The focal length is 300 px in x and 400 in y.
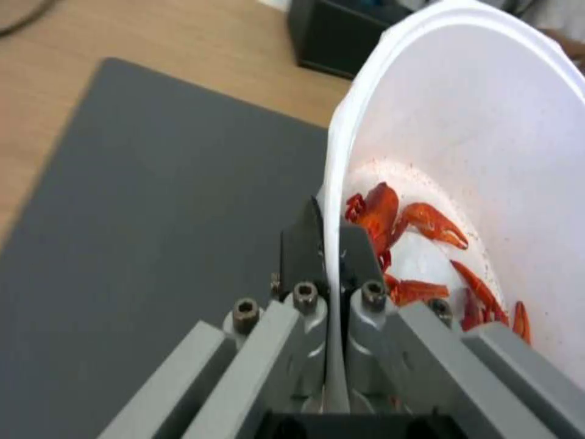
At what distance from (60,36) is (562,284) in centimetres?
54.9

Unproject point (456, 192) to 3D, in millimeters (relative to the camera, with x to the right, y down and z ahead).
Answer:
(129, -17, 228)

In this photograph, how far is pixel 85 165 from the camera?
0.299m

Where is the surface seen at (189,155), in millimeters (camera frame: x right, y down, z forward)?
(-117, -58, 349)

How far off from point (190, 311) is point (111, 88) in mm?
241

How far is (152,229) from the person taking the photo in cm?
29.1

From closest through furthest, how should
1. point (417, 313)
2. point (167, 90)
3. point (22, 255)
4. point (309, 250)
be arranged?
point (417, 313)
point (309, 250)
point (22, 255)
point (167, 90)

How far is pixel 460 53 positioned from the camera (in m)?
0.175

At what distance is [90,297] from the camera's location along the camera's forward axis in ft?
0.802

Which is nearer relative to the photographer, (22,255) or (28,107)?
(22,255)

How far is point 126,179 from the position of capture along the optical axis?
1.005 feet

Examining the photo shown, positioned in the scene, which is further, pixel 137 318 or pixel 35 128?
pixel 35 128

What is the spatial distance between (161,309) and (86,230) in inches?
3.53

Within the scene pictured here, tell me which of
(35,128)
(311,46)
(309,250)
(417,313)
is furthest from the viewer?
(311,46)

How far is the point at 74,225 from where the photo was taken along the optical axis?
267 millimetres

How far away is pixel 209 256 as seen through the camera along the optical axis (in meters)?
0.298

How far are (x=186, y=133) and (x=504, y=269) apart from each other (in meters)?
0.339

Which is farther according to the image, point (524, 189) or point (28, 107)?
point (28, 107)

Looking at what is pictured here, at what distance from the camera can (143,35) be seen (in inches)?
16.99

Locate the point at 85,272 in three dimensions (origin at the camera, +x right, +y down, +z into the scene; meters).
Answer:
(-0.174, 0.033, 0.252)

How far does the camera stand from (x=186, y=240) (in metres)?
0.298

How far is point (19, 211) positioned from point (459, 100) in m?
0.359

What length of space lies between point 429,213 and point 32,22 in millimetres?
490
